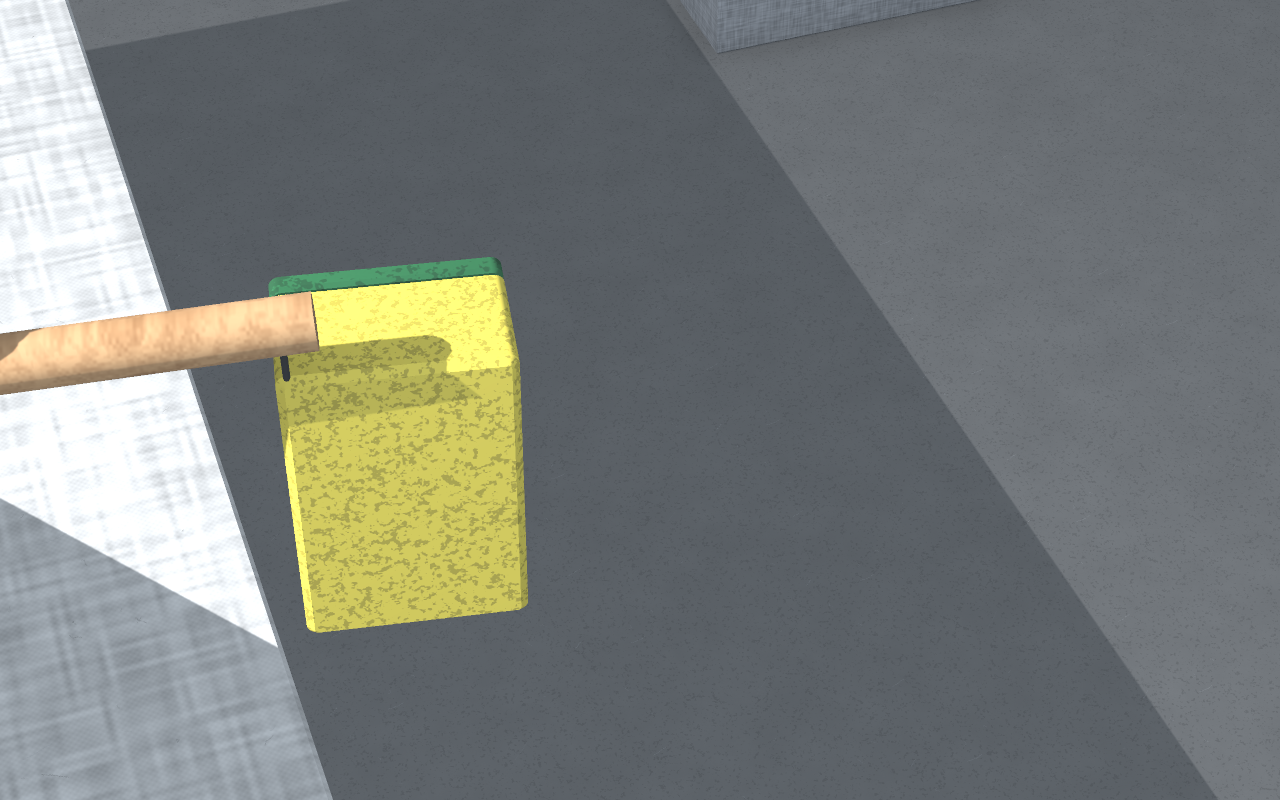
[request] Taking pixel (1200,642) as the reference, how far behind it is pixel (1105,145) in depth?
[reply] 0.54 metres
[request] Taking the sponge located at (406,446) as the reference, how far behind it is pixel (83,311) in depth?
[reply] 0.58 metres
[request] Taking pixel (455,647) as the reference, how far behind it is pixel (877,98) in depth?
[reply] 0.61 metres
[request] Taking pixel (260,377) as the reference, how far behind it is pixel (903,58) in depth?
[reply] 0.41 metres
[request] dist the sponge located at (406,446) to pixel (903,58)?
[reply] 2.14 metres
